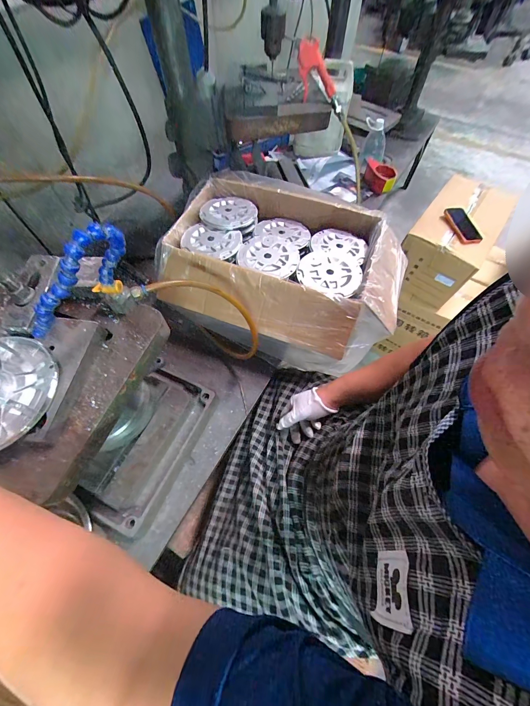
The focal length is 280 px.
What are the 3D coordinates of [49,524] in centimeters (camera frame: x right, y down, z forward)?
(-18.1, 14.4, 23.6)

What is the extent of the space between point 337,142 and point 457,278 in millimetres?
646

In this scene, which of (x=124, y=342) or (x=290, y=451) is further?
(x=290, y=451)

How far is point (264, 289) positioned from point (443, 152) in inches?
90.25

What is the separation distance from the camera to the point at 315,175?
3.352ft

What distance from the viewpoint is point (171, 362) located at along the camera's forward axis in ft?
2.314

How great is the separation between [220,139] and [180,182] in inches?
7.66

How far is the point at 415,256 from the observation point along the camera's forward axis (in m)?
0.945

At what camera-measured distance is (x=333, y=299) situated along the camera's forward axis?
21.28 inches

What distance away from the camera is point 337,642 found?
1.272 feet

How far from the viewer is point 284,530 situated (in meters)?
0.474

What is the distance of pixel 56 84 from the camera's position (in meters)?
0.814

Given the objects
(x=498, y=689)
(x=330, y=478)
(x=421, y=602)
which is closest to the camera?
(x=498, y=689)

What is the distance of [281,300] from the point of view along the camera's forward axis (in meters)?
0.575

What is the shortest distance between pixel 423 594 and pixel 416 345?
1.237 ft

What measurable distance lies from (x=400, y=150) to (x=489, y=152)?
103.4 cm

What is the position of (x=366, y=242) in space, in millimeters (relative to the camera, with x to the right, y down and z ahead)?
(239, -260, 663)

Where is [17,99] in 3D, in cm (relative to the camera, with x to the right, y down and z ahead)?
(-66.5, -68.0, 75.7)

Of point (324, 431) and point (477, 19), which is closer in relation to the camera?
point (324, 431)

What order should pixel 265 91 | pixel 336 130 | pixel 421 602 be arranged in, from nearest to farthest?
pixel 421 602 < pixel 265 91 < pixel 336 130

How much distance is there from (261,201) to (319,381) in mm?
469

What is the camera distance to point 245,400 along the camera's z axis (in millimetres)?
667

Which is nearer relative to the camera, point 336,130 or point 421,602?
point 421,602
